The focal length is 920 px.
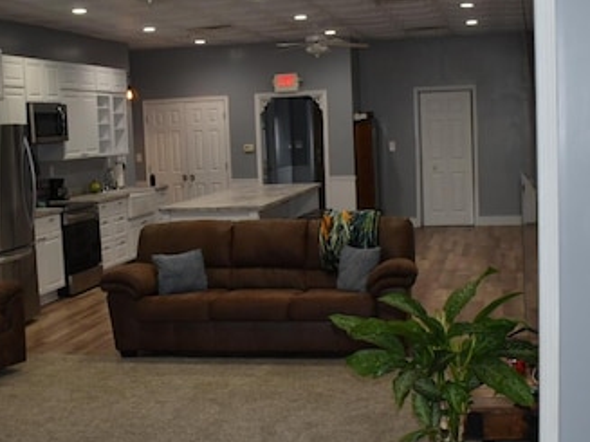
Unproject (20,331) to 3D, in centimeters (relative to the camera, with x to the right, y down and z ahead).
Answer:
(-176, 71, 591)

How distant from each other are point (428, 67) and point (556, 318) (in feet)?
33.6

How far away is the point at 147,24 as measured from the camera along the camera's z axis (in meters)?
9.31

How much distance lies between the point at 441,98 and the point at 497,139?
0.94 meters

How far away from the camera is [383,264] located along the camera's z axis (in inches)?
235

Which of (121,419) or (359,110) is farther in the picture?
(359,110)

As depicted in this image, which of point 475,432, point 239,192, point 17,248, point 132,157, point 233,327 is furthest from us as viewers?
point 132,157

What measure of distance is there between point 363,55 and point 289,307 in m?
7.25

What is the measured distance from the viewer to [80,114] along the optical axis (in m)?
9.39

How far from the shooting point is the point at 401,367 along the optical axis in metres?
3.16

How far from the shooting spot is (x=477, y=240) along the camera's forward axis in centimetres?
1119

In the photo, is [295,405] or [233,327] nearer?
[295,405]

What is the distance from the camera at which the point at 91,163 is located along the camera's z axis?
10114 millimetres

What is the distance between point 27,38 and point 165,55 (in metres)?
3.31

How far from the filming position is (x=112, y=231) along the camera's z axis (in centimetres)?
953

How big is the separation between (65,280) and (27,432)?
3889mm

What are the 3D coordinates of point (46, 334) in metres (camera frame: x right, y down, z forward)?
(-1.92, 0.88, 7.09)

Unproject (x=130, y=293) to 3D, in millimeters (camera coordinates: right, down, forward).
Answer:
(-1091, 480, 6119)

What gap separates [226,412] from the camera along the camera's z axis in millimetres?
4968

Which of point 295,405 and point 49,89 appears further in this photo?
point 49,89

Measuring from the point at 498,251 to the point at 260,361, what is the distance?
4.95 metres

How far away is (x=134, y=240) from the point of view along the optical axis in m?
10.0

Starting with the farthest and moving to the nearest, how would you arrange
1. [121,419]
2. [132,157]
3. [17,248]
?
[132,157] > [17,248] > [121,419]
